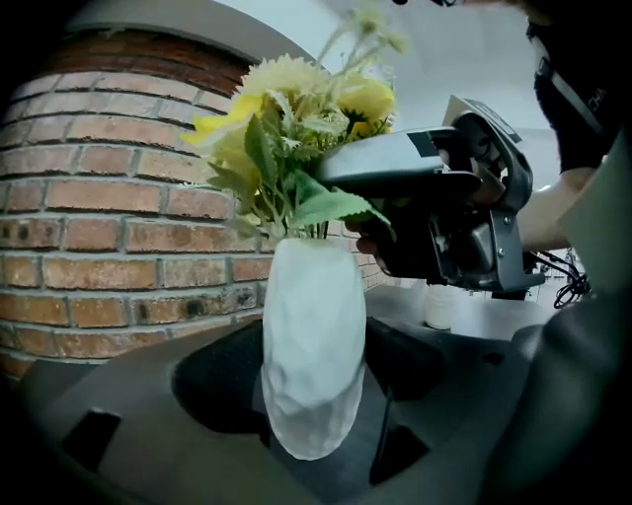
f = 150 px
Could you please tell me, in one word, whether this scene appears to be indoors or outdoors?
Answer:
Indoors
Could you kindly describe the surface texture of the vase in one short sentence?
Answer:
It has a faceted, dimpled surface.
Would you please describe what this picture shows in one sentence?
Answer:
A white vase of yellow and cream flowers with green leaves is seen from a gripper-mounted camera, with a curved brick wall on the left and a person's hand holding a dark grey device on the right.
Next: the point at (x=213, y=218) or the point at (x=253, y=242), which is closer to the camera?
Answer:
The point at (x=213, y=218).
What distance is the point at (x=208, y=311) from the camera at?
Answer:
Approx. 0.229m.
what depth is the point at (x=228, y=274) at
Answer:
Approx. 0.259m.
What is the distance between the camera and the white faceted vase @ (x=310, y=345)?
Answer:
Approx. 0.067m.
